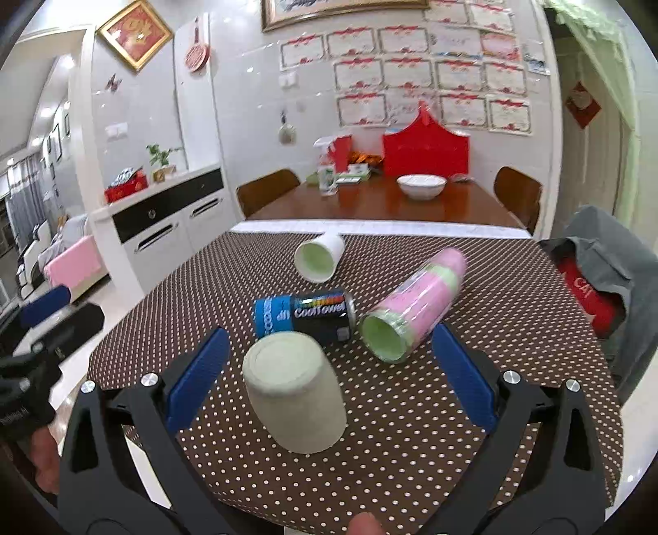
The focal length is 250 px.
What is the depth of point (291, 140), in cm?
138.5
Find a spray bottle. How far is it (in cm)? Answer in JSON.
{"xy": [326, 175], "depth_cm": 90.8}
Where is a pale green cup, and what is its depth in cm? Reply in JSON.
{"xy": [294, 395], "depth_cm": 14.5}
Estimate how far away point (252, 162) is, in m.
1.523
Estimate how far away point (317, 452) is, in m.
0.182
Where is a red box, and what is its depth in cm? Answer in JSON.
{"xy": [425, 150], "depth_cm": 102.7}
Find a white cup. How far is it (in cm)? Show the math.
Position in the image: (318, 257)
Edges: (298, 246), (338, 264)
Size in pixels = √((338 − 298)² + (264 − 246)²) = 44 px
True size ≈ 7.4 cm
Distance = focal length × true size ÷ size in pixels = 250 × 7.4 ÷ 44 = 42.0 cm
